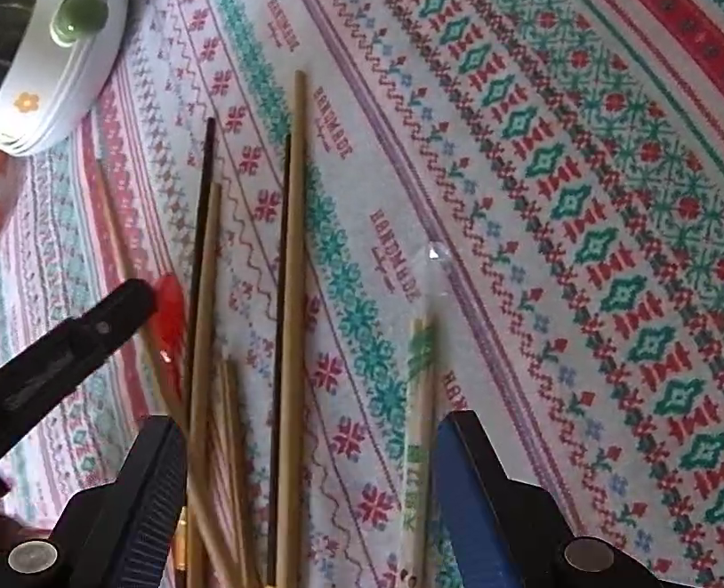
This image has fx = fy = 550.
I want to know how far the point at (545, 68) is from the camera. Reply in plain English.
21.9 cm, roughly.

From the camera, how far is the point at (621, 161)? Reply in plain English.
The point at (621, 161) sits about 19.8 cm away.

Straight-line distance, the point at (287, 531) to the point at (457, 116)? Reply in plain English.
Looks like 17.9 cm.

